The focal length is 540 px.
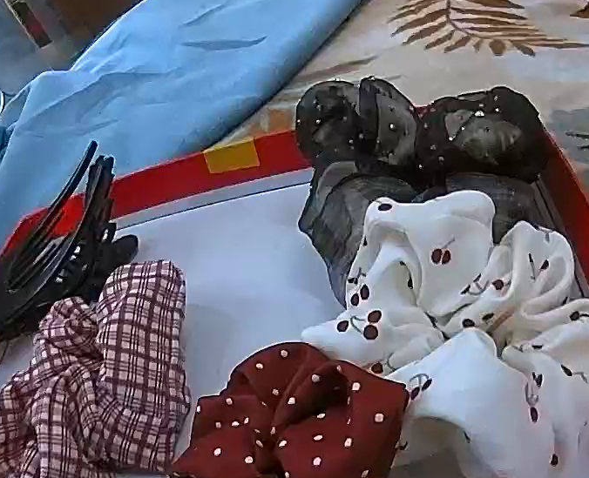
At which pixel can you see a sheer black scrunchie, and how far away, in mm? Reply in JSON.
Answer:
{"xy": [410, 150], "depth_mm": 166}

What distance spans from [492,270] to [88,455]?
0.409 ft

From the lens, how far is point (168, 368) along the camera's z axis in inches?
6.27

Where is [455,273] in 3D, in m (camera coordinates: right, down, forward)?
(0.039, 0.007, 0.127)

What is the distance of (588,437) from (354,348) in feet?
0.218

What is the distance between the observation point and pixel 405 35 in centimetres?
37.3

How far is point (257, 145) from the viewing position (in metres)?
0.247

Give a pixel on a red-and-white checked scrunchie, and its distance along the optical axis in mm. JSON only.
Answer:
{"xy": [90, 395], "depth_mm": 147}

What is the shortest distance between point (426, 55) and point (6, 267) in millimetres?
281

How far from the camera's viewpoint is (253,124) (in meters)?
0.330

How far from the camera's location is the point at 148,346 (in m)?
0.158

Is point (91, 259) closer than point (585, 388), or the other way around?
point (585, 388)

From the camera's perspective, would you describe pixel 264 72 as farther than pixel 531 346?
Yes

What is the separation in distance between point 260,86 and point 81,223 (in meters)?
0.180

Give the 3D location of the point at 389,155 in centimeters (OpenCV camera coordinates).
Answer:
(2.9, -2.8, 16.8)

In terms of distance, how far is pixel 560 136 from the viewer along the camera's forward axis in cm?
23.6

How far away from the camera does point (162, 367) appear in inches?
6.20

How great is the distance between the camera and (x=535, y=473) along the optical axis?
0.321 feet

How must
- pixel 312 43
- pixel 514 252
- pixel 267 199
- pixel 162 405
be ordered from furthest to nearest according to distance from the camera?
pixel 312 43 → pixel 267 199 → pixel 162 405 → pixel 514 252
